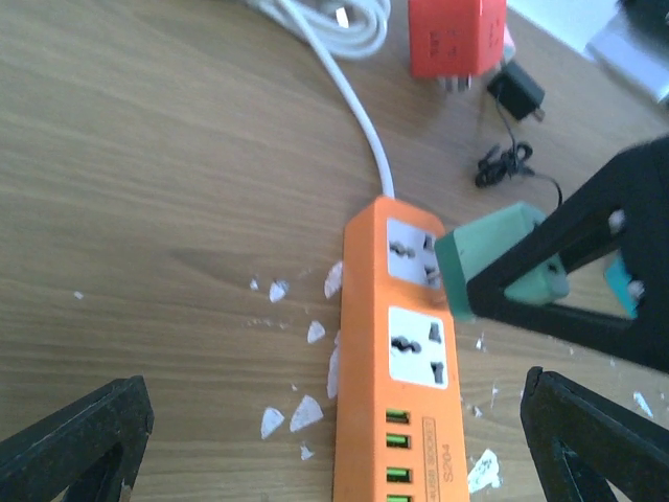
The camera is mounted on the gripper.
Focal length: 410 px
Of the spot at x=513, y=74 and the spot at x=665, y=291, the spot at x=665, y=291 is higher.
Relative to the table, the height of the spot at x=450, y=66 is 0.031 m.
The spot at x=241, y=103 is 0.000 m above the table.
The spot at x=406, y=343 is 0.031 m above the table.
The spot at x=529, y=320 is 0.083 m above the table.
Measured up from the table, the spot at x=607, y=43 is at 0.142 m.
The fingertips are 0.091 m off the table.
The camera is 0.179 m above the table.
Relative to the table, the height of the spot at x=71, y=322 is 0.000 m.
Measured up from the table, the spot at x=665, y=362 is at 0.121 m.
